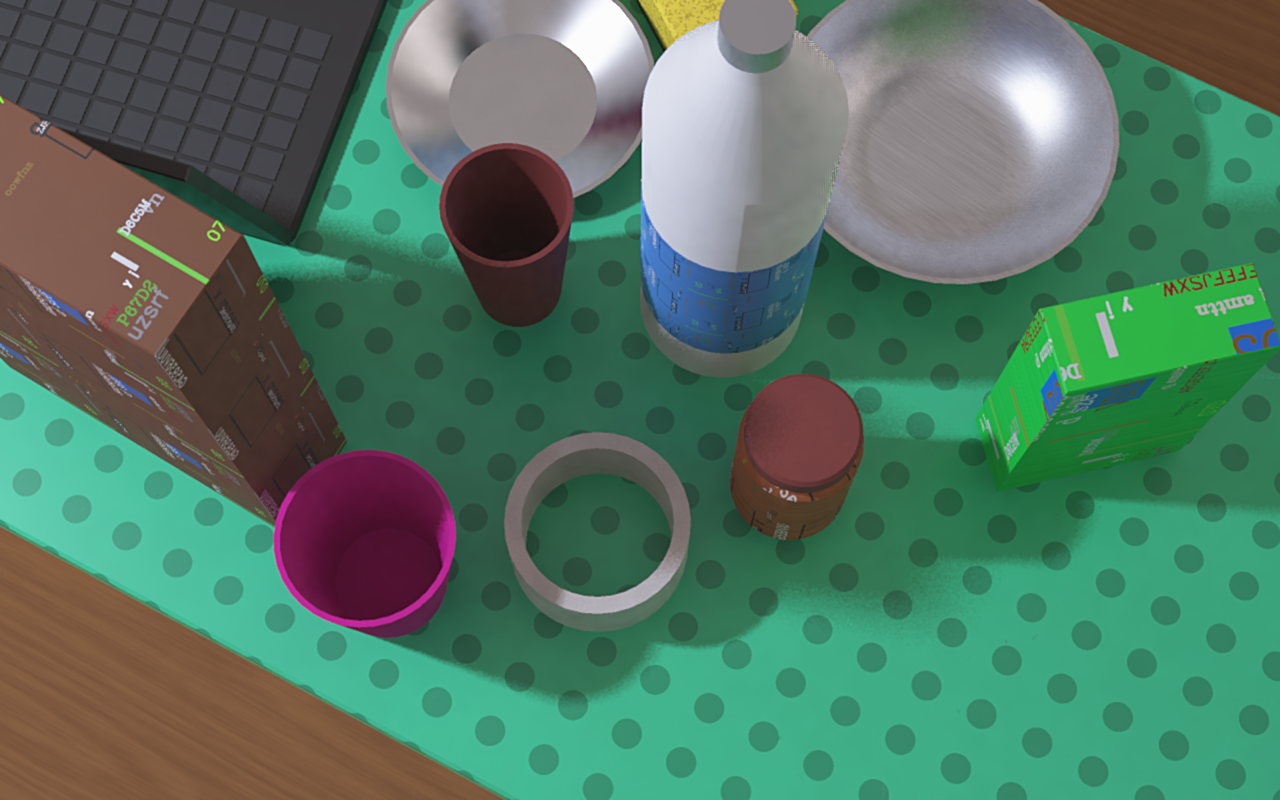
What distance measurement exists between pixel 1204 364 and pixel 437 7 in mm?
469

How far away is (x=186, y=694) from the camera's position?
189.8cm

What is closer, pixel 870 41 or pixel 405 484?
pixel 405 484

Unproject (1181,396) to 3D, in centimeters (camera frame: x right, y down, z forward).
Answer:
(25.4, -0.2, 90.2)

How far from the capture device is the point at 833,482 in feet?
2.984

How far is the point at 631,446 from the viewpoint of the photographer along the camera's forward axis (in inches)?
38.07

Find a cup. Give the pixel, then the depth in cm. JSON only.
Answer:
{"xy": [510, 225], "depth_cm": 101.9}

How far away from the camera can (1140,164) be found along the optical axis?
106.7 cm

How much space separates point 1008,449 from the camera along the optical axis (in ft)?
3.172

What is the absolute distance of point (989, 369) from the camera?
1031 mm

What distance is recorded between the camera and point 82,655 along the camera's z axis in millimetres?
1909

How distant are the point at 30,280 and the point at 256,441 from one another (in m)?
0.170

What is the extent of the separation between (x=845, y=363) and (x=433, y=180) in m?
0.242

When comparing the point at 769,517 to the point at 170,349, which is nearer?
the point at 170,349

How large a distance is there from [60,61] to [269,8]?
0.390 feet

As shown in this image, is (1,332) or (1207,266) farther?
(1207,266)

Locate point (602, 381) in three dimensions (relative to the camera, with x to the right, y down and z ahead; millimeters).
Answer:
(-20, -10, 1028)

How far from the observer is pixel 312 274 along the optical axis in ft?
3.429
